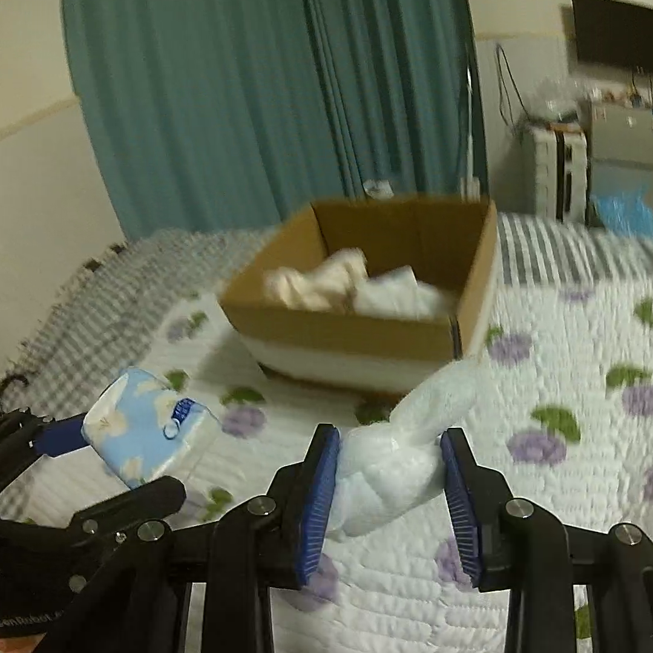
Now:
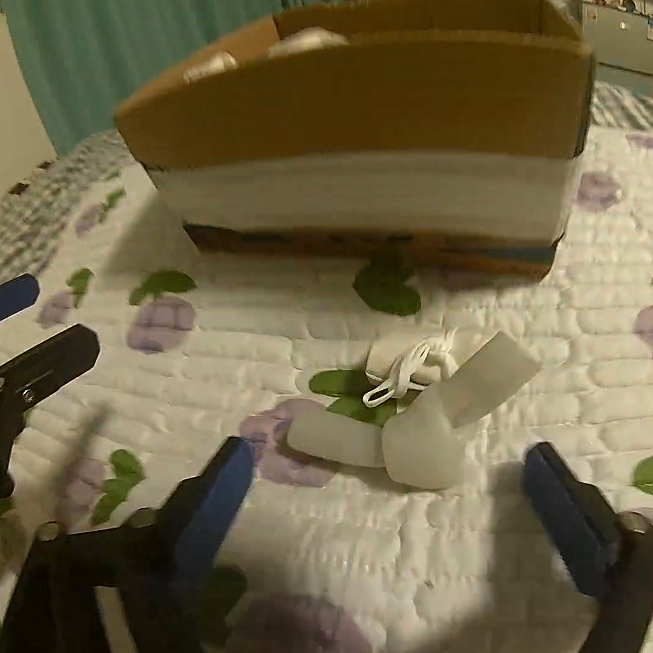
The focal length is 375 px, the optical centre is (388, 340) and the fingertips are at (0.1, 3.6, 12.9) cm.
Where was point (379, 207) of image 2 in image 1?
[369, 379]
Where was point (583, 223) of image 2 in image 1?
[497, 375]
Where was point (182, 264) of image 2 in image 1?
[255, 384]
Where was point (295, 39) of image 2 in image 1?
[329, 269]
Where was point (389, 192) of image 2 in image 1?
[372, 373]
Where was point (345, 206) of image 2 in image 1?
[351, 375]
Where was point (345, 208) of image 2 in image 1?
[351, 376]
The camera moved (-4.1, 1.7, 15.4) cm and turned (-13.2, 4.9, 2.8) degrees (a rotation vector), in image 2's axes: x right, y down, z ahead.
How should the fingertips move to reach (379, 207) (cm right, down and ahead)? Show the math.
In image 1: (369, 379)
Lens distortion: small
With the camera's turn undone = (369, 379) rotated by (13.2, -4.9, -2.8) degrees = (336, 294)
Shift in y = 294 - 207 = 87 px
Pixels from centre = 294 - 340 = -46 px
Depth = (focal length * move down - pixels from centre * move ahead) / shift = (375 * 1.7 - (-46) * 15.4) / 87 = (637.5 - (-708.4)) / 87 = 1345.9 / 87 = 15.5 cm
Right of the camera ~ -0.4 cm
Down from the camera ~ -5.7 cm
Offset = (right, down, depth) - fingertips = (-0.4, -5.7, 15.5) - (0.1, 3.6, 12.9) = (-0.5, -9.3, 2.6) cm
Between the fingers? no
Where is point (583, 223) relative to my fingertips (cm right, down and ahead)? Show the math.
In image 1: (497, 375)
Lens distortion: too large to triangulate
Estimated depth ~ 18.8 cm
Right of the camera ~ 11.3 cm
Down from the camera ~ -6.7 cm
Offset = (right, down, depth) - fingertips = (11.3, -6.7, 18.8) - (0.1, 3.6, 12.9) = (11.2, -10.3, 5.9) cm
Between the fingers? no
